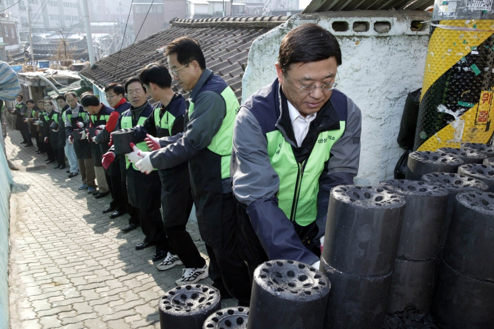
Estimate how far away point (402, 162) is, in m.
3.48
